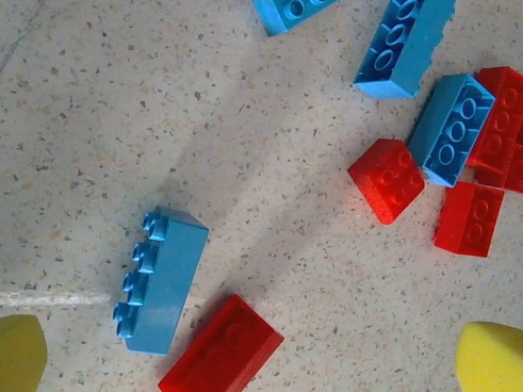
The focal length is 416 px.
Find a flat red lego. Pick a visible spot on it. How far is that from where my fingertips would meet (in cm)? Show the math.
Where the fingertips would meet: at (248, 341), depth ≈ 9.3 cm
Flat red lego: at (219, 364), depth ≈ 21.4 cm
Ahead = object depth − fingertip depth = 21.4 − 9.3 = 12.1 cm
Right of the fingertips ≈ -1.3 cm
Down from the fingertips ≈ 5.6 cm
Total distance = √(ahead² + right² + down²) = √(12.1² + (-1.3)² + 5.6²) = 13.4 cm
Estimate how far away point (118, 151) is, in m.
0.200
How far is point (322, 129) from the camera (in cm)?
24.3
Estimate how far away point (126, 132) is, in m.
0.200
